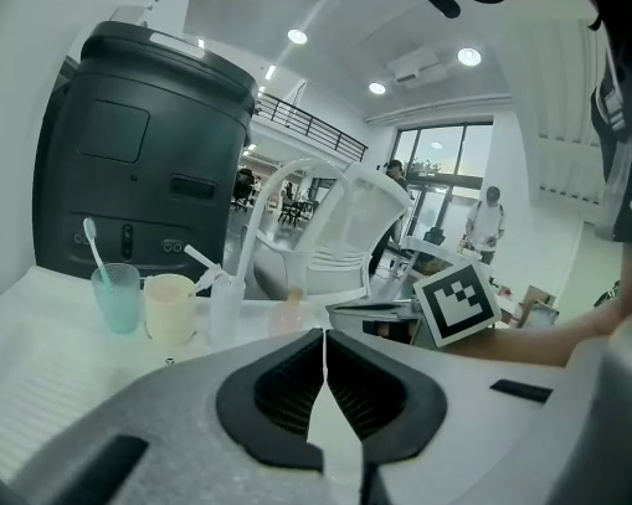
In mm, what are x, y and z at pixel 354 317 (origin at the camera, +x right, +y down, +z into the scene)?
(45, 76, 212)

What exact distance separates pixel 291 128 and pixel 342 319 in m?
5.951

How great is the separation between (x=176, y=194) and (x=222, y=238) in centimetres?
21.1

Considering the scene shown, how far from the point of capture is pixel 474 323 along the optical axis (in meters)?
0.129

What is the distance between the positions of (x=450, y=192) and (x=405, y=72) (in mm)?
3291

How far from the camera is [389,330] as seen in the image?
0.620 ft

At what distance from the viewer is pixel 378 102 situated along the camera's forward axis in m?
4.756

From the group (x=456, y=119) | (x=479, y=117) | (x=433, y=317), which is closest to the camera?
(x=433, y=317)

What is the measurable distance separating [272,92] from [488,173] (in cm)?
611.7

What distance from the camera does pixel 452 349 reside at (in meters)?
0.144

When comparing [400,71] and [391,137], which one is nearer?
[400,71]

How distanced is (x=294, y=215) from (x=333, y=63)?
447.5cm

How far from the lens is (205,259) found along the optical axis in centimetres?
26.5

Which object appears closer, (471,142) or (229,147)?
(229,147)

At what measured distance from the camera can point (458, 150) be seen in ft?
12.309

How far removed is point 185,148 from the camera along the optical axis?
0.359m

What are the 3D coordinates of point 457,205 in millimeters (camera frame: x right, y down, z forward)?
(3529, -1131, 3884)

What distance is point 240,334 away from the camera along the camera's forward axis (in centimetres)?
33.7

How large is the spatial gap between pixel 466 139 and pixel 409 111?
185.7 centimetres

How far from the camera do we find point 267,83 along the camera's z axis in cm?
413.4

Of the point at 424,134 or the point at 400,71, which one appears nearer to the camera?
the point at 400,71

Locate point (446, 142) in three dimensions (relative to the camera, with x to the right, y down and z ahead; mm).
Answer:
(3627, -3027, 4020)

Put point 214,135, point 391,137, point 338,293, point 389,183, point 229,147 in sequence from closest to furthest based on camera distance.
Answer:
point 214,135 → point 229,147 → point 389,183 → point 338,293 → point 391,137
